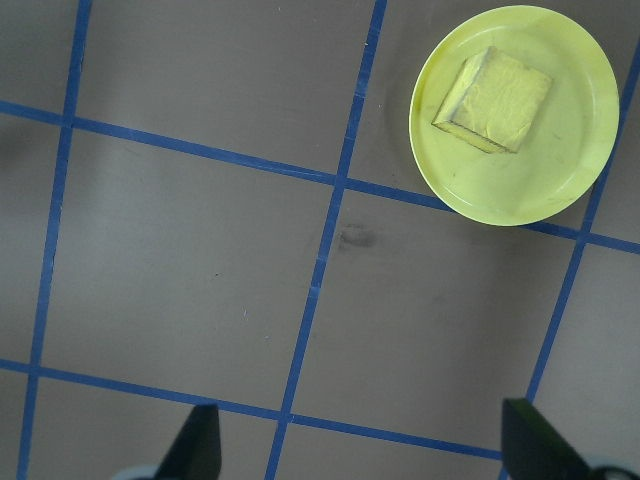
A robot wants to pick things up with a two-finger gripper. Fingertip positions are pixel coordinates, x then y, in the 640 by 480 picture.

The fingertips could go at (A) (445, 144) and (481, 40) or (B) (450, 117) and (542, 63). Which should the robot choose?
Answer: A

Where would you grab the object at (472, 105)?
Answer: [[440, 81], [529, 135]]

